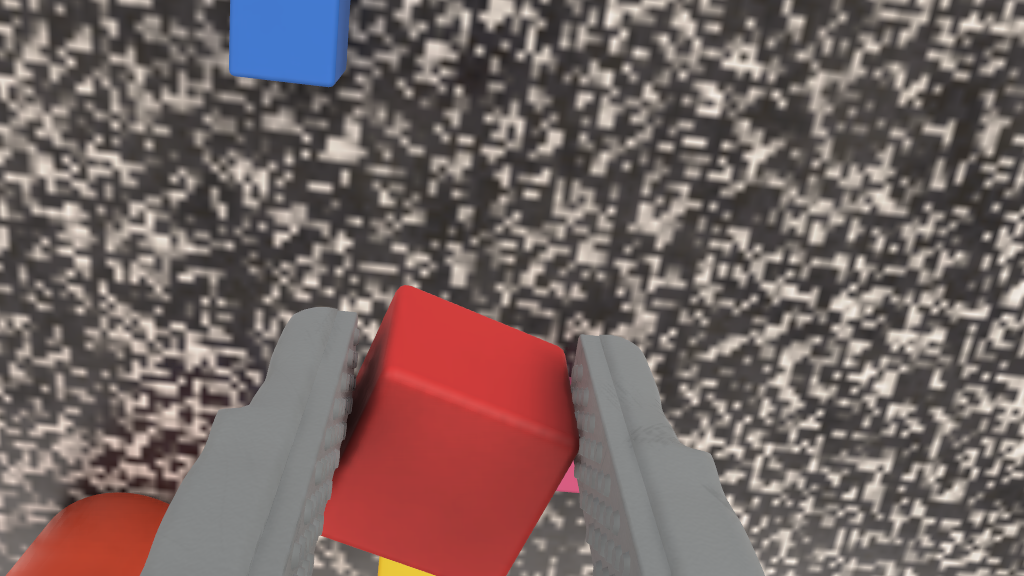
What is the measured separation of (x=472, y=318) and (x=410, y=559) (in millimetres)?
42

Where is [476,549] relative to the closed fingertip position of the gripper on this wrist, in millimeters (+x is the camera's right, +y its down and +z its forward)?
(2, 28, -12)

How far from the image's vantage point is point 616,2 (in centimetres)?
33.1

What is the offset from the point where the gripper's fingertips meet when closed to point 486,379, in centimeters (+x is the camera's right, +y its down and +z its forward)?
(0.4, 0.1, -1.5)

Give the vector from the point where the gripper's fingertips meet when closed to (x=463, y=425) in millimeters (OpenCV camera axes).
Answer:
(1, 7, -22)

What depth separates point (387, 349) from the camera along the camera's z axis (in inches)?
5.88

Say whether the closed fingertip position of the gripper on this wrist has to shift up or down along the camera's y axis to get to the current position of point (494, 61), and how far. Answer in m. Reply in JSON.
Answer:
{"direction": "up", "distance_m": 0.092}

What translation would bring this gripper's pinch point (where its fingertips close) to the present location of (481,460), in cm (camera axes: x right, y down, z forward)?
(0.4, 1.3, -1.9)

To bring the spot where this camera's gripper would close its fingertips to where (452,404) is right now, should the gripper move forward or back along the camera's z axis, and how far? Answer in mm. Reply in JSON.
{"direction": "back", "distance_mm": 23}

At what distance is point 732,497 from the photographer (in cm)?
40.5

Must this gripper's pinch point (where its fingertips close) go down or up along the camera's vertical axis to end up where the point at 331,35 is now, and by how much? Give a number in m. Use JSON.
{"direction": "up", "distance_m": 0.091}

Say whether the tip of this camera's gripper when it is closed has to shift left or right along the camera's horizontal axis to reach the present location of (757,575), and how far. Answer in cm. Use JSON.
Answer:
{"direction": "right", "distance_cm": 3.5}

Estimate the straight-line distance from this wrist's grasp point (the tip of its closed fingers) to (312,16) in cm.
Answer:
17.0

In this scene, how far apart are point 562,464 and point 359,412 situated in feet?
0.11

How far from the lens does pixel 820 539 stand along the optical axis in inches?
16.32

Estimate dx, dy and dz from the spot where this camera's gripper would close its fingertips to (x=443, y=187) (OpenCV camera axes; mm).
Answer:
(-17, -50, 185)

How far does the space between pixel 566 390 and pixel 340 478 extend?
0.130 ft

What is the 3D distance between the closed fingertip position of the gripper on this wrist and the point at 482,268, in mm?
198

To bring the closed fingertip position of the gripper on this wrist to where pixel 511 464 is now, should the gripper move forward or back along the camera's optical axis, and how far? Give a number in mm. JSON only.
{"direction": "back", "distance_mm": 18}

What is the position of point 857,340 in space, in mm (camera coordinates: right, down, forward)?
(135, 21, 381)
